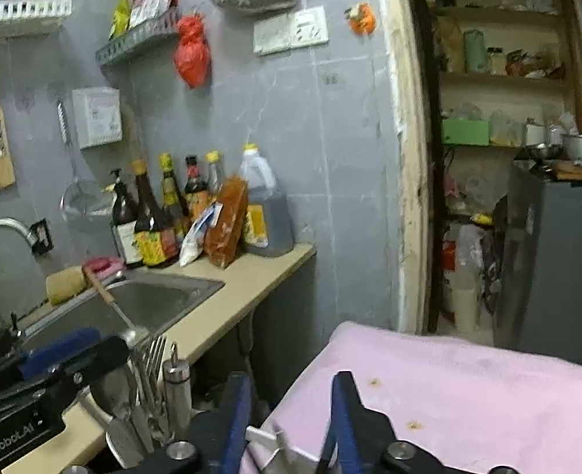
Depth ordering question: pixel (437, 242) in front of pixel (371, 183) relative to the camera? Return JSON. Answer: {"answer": false}
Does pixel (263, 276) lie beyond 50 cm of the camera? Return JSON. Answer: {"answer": true}
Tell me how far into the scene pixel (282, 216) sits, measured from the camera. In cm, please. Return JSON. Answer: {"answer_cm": 78.3}
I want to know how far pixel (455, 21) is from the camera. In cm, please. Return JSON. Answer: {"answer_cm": 150.4}
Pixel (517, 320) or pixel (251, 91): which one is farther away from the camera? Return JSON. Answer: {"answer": "pixel (517, 320)"}
